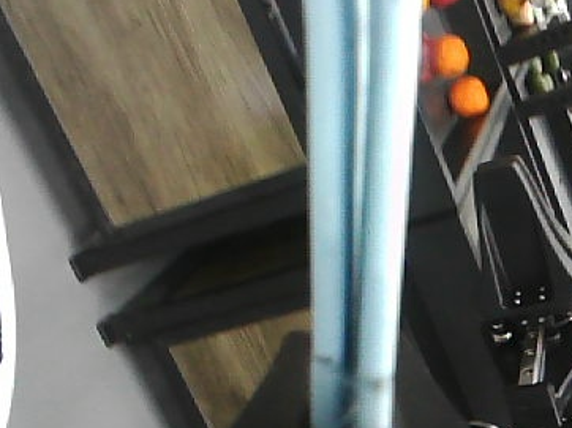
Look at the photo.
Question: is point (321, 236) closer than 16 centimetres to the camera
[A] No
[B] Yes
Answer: [B]

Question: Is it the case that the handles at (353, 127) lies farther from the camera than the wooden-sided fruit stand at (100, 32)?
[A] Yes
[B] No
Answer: [B]

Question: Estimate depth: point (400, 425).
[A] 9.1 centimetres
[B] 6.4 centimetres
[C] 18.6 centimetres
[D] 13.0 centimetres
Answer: [A]

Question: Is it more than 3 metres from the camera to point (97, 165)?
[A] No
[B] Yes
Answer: [A]

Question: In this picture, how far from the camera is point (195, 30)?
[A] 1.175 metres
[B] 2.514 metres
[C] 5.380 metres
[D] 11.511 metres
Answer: [A]

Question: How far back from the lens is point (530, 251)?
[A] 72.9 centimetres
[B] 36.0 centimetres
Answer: [B]

